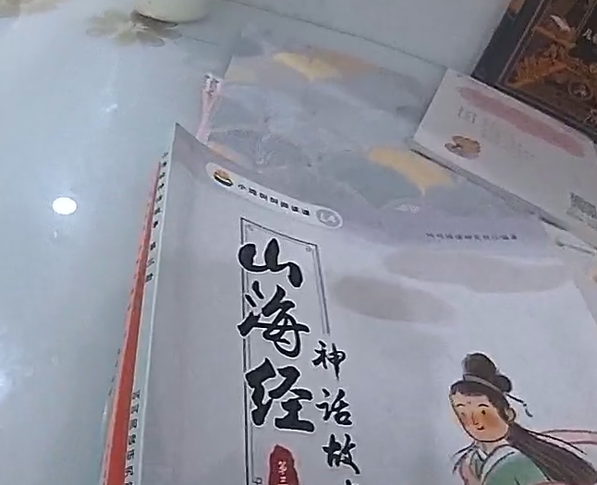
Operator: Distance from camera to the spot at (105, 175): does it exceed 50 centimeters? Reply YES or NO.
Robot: NO
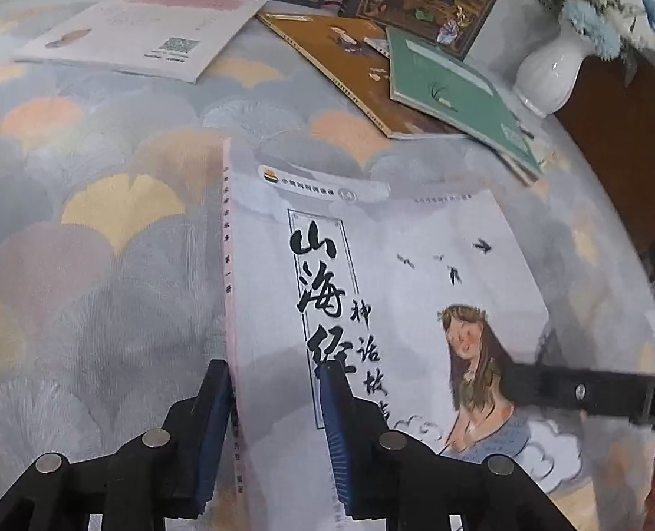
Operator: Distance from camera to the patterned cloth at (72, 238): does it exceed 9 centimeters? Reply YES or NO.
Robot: YES
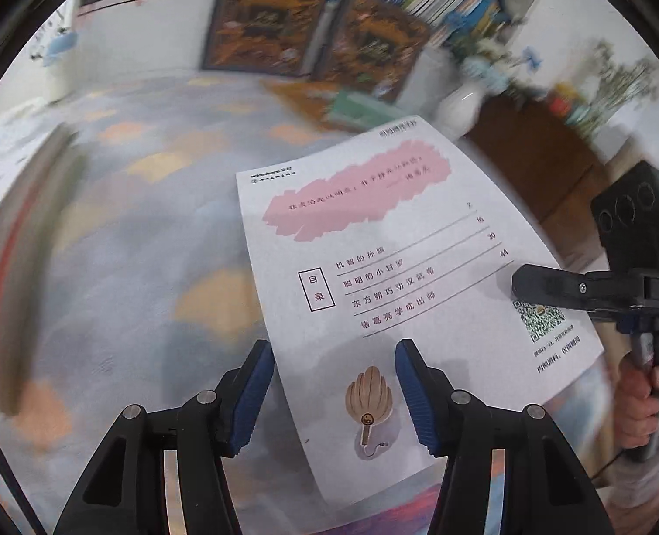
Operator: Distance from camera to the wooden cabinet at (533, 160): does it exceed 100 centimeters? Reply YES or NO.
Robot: NO
